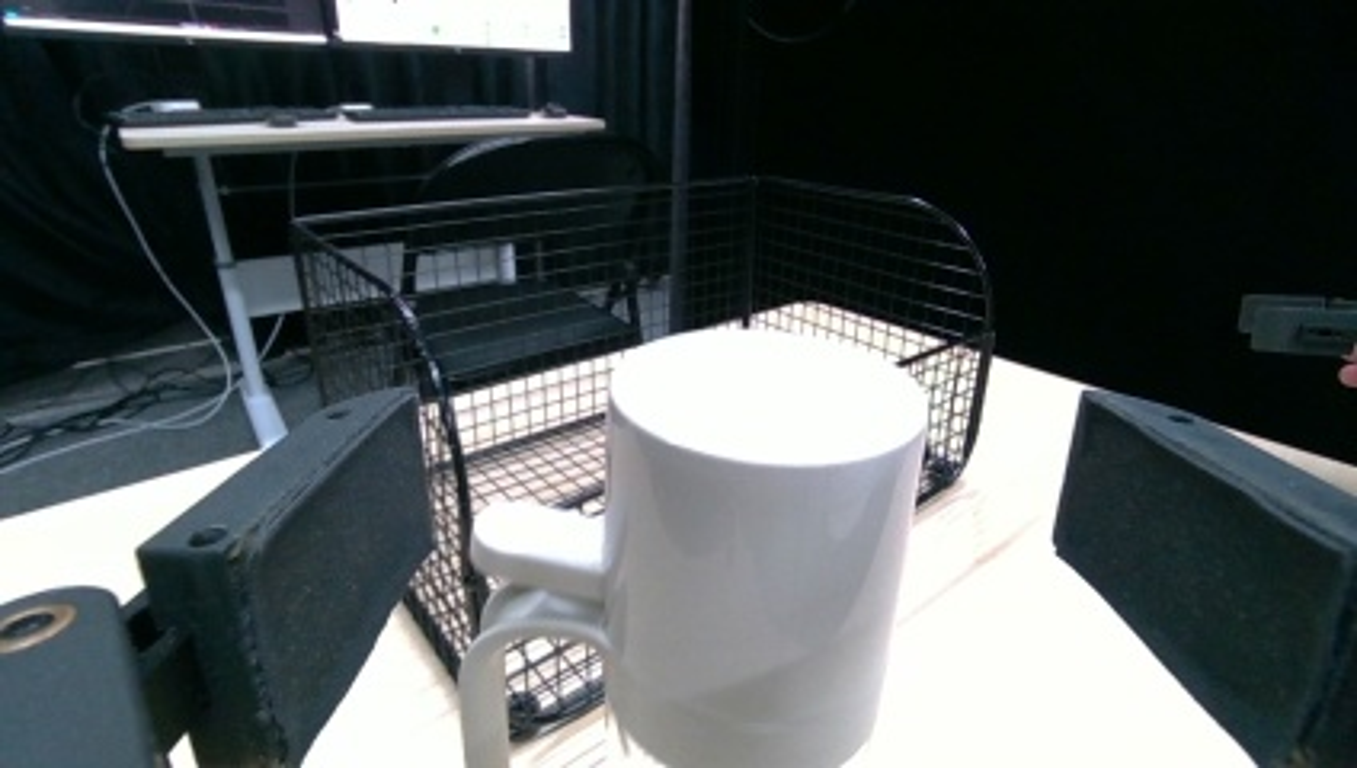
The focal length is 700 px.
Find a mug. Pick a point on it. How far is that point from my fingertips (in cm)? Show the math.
Where the fingertips would meet: pixel (737, 430), depth ≈ 11.4 cm
Mug: pixel (753, 545), depth ≈ 10.6 cm
Ahead = object depth - fingertip depth = 10.6 - 11.4 = -0.8 cm
Right of the fingertips ≈ 0.2 cm
Down from the fingertips ≈ 1.7 cm
Straight-line distance = √(ahead² + right² + down²) = √((-0.8)² + 0.2² + 1.7²) = 1.9 cm
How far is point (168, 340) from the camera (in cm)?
192.8
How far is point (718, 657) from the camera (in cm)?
11.4
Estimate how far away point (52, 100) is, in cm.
159.8
